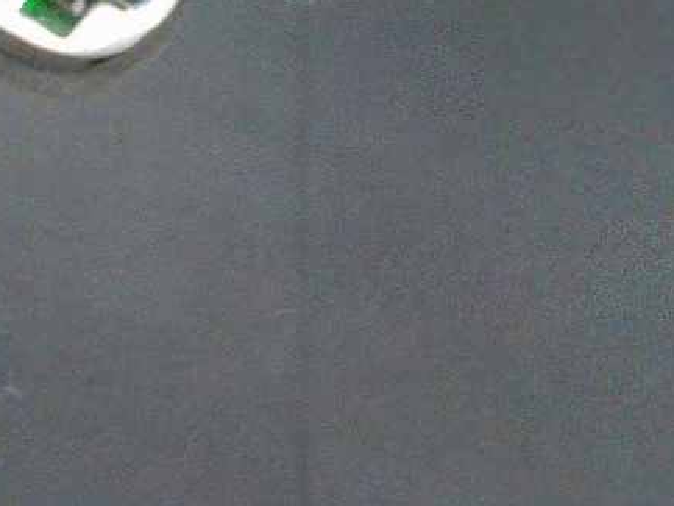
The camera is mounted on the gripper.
> How much distance separates the camera from the spot at (183, 185)?
~14.4 in
> How much distance separates the camera from the spot at (465, 146)?
~17.3 in
> How much distance separates the camera from the spot at (298, 358)?
~13.6 in
> How much distance separates the camera from the spot at (665, 258)?
~17.8 in
> How much distance separates the camera from the spot at (381, 85)?
~17.4 in
> How much distance separates the camera from the spot at (200, 344)?
~13.1 in
> What's the depth of the spot at (599, 8) in this frame?
~21.3 in
